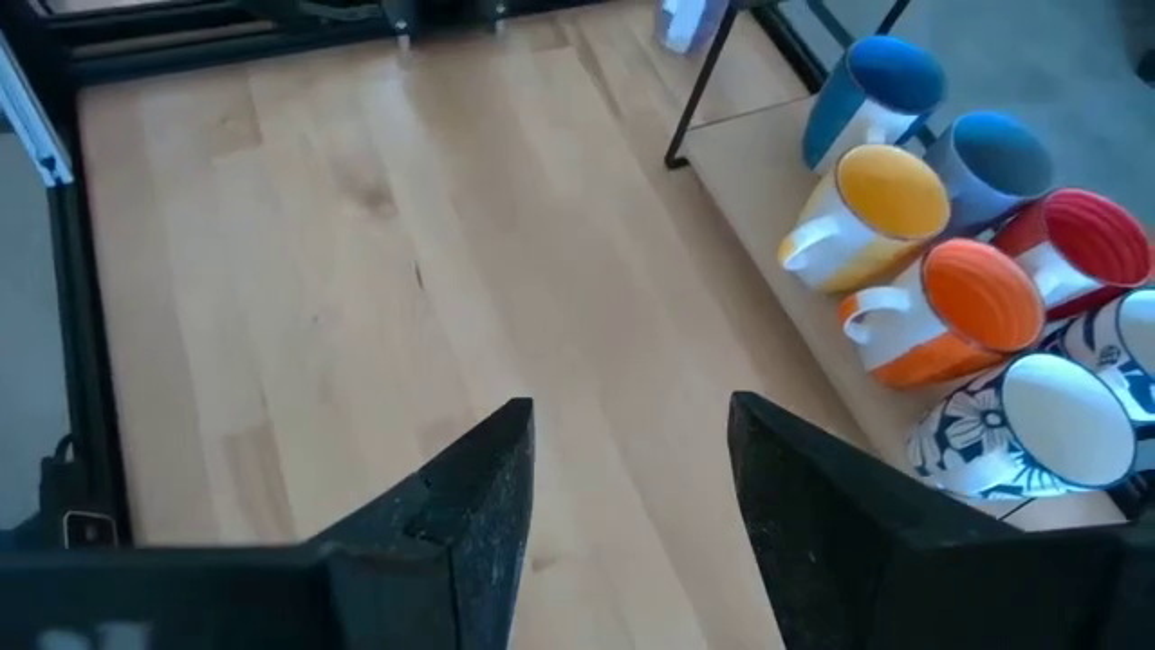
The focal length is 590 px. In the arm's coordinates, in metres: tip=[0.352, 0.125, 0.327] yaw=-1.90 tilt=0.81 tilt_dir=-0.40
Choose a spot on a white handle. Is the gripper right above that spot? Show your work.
White handle: at (879, 298)
Where the gripper would land: (556, 557)
Error right in the picture ≈ 0.210 m
Error up in the picture ≈ 0.157 m
Picture right, in the arm's axes = (cos(yaw), sin(yaw)) = (cos(-1.90), sin(-1.90)) = (-0.323, -0.946)
Picture up, in the arm's axes = (-sin(yaw), cos(yaw)) = (0.946, -0.323)
Move = error right * picture right + error up * picture up = 0.210 * (-0.323, -0.946) + 0.157 * (0.946, -0.323) = (0.081, -0.249) m
New position = tip + move = (0.352, 0.125) + (0.081, -0.249) = (0.433, -0.124) m
Distance to move = sqrt(0.081^2 + (-0.249)^2) = 0.262 m
Lined up (within 0.02 m)? 0.262 >= 0.02, so no
